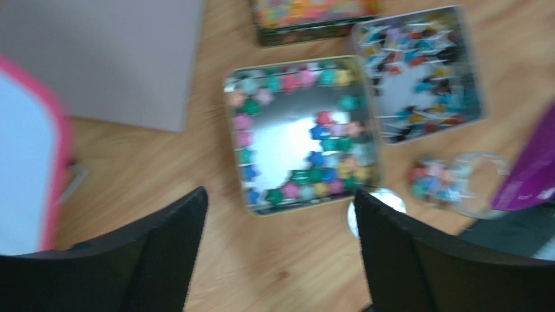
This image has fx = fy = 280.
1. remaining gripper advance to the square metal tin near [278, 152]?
Close to 18 centimeters.
